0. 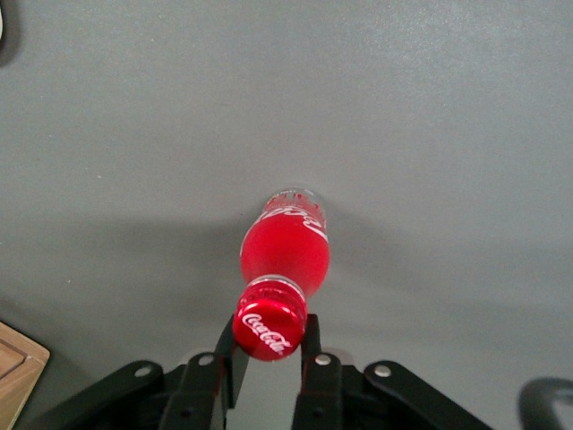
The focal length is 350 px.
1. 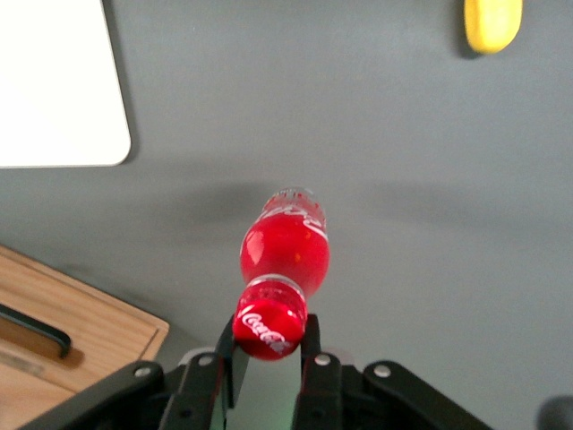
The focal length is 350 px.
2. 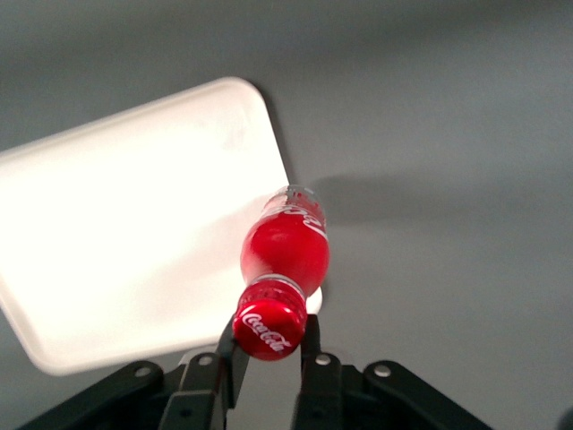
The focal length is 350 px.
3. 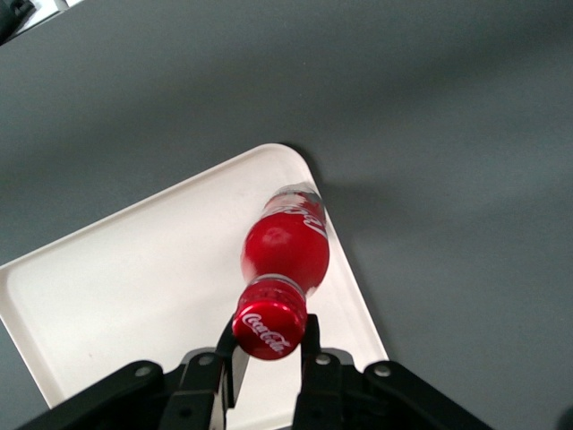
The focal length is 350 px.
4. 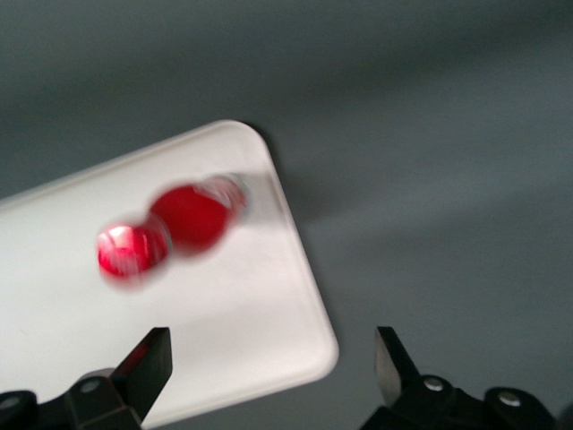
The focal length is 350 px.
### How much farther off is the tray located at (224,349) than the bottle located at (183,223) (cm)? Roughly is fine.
15 cm

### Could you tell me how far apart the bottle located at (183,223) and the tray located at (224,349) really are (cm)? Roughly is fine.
20 cm

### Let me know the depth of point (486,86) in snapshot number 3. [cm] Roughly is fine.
28 cm

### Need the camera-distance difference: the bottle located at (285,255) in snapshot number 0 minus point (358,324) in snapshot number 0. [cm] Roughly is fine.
-16 cm

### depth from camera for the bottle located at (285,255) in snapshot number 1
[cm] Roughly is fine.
17 cm

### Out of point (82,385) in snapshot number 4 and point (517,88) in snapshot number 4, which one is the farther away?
point (517,88) in snapshot number 4

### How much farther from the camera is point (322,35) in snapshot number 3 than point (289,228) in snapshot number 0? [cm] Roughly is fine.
11 cm

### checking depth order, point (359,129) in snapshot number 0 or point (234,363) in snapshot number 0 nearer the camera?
point (234,363) in snapshot number 0

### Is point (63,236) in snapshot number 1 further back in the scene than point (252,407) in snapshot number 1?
no

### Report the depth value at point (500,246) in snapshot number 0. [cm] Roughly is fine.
30 cm

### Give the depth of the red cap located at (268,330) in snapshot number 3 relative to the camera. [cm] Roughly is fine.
13 cm

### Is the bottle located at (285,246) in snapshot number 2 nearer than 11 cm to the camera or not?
no

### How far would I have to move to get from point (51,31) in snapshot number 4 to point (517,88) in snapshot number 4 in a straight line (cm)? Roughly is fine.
42 cm

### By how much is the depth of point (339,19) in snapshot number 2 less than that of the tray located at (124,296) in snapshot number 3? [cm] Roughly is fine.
5 cm

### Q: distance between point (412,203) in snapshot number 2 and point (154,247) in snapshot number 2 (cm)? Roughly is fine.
28 cm

